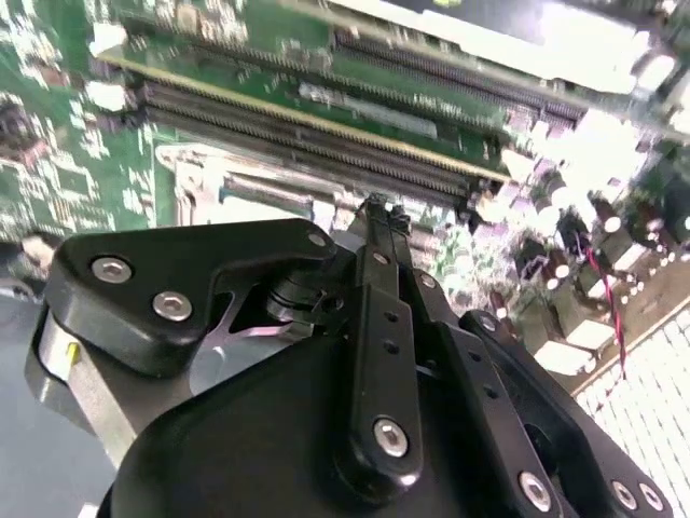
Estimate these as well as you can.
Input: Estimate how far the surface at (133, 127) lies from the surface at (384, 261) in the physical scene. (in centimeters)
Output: 11.1 centimeters
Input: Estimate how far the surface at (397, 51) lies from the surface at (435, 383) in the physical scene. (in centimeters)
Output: 10.5 centimeters
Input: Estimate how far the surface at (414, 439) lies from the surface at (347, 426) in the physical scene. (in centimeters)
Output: 1.1 centimeters
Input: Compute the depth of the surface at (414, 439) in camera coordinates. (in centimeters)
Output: 6.4 centimeters
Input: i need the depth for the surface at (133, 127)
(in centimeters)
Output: 16.0 centimeters
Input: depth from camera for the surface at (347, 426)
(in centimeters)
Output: 6.2 centimeters
